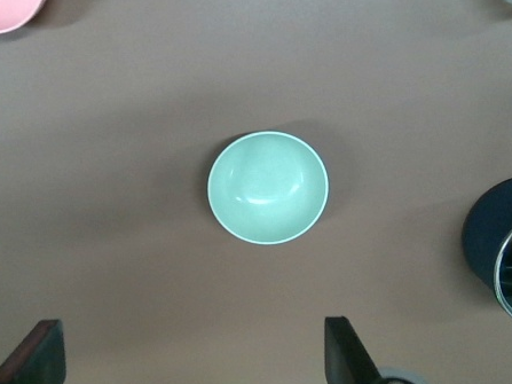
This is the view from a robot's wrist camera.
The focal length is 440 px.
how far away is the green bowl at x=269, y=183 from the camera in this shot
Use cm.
approx. 54.6 centimeters
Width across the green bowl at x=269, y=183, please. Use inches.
approx. 5.5 inches
